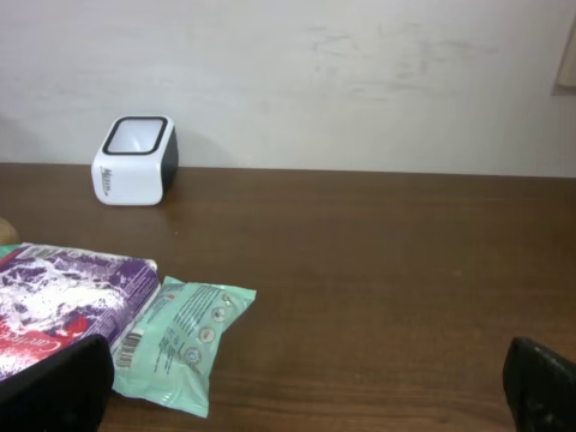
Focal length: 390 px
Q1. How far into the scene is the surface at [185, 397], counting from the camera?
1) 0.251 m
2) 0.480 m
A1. 1

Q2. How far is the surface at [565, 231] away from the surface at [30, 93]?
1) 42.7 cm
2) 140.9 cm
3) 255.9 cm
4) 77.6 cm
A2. 4

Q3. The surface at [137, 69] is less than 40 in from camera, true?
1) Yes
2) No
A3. 1

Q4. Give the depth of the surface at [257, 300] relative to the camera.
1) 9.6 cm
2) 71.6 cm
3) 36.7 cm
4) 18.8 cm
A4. 3

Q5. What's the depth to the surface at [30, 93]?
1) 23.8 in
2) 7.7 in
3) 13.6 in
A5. 1

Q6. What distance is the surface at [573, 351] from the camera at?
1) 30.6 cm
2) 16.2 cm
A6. 1

